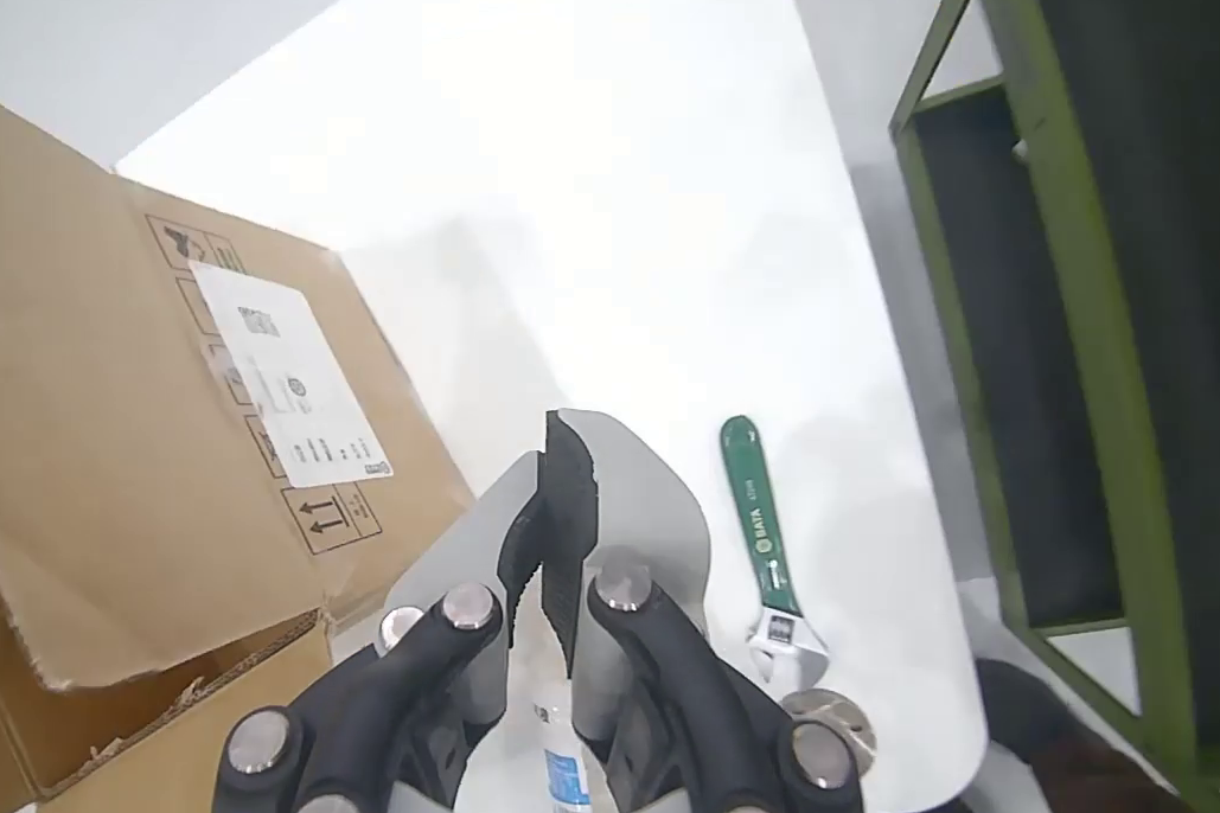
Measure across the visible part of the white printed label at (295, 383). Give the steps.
Physical size ≈ 12.4 cm
Edge pixels: (239, 272), (344, 481)
Size in pixels = √((344 − 239)² + (481 − 272)²) = 234 px
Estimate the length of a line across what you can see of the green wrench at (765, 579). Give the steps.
Physical size ≈ 15.4 cm
Edge pixels: (719, 432), (800, 688)
Size in pixels = √((800 − 719)² + (688 − 432)²) = 269 px
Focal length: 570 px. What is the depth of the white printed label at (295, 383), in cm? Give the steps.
Distance from the camera = focal length × physical size / size in pixels = 570 × 12.4 / 234 = 30.2 cm
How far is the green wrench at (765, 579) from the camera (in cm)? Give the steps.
Distance from the camera = focal length × physical size / size in pixels = 570 × 15.4 / 269 = 32.6 cm
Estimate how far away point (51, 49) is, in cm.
142.3
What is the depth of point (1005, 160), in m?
0.642
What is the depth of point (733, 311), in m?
0.314
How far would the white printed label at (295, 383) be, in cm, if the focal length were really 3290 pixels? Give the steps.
Distance from the camera = focal length × physical size / size in pixels = 3290 × 12.4 / 234 = 174.3 cm
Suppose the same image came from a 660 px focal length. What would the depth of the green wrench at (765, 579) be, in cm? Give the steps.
Distance from the camera = focal length × physical size / size in pixels = 660 × 15.4 / 269 = 37.8 cm
